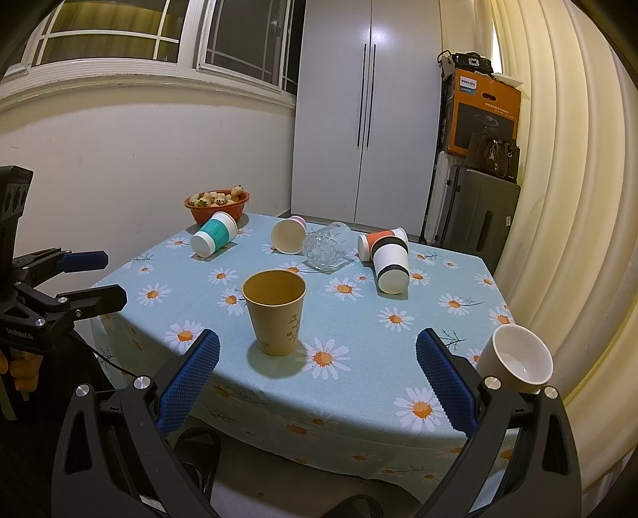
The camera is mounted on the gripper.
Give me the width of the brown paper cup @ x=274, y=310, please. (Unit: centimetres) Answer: 5.9 centimetres
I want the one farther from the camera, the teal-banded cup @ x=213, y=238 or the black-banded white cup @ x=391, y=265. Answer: The teal-banded cup
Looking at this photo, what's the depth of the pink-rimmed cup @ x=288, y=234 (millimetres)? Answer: 500 millimetres
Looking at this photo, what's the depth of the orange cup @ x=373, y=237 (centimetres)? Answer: 48.1 centimetres
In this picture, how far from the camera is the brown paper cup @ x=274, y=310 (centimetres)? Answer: 23.5 centimetres
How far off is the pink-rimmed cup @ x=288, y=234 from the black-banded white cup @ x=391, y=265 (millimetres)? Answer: 222 millimetres
